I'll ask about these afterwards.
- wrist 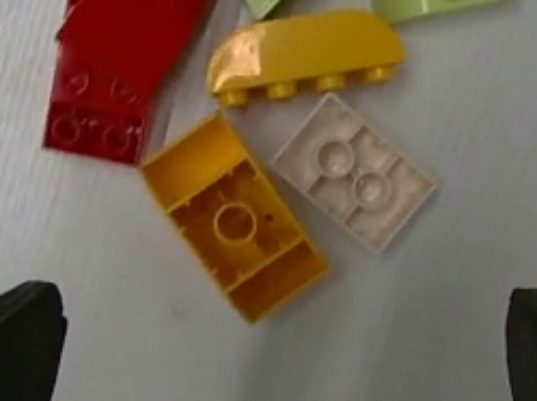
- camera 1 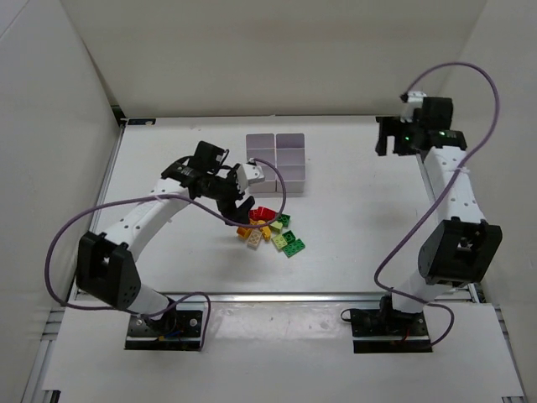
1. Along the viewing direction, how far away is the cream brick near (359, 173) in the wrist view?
Looks like 0.277 m.
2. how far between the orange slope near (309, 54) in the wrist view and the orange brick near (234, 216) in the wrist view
It comes to 0.055 m.
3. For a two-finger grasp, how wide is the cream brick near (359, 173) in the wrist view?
Looks like 0.031 m.
